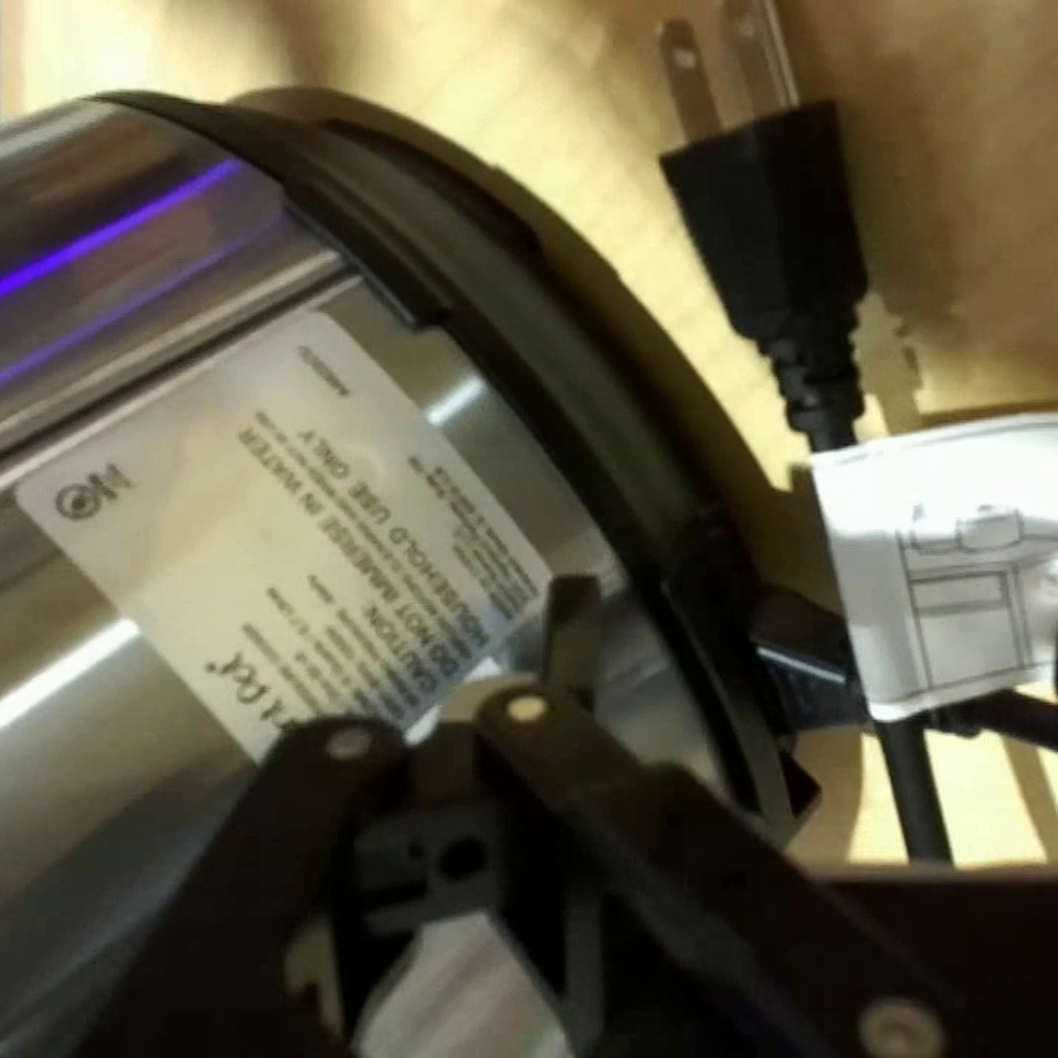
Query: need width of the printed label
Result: 6.0 cm.
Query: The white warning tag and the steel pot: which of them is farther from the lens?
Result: The white warning tag.
